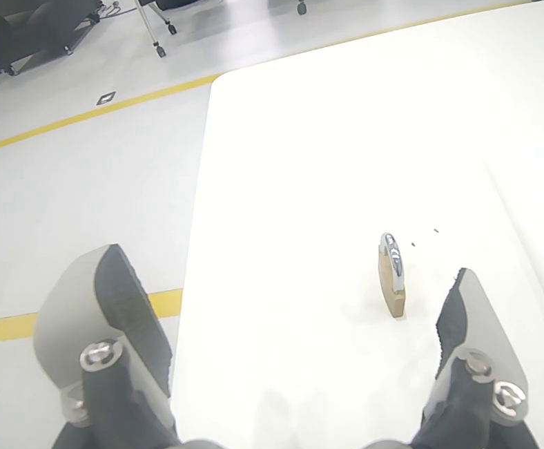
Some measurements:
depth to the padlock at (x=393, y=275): 20.0cm.
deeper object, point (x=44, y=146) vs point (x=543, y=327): Point (x=44, y=146).
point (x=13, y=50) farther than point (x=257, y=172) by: 302.6cm.
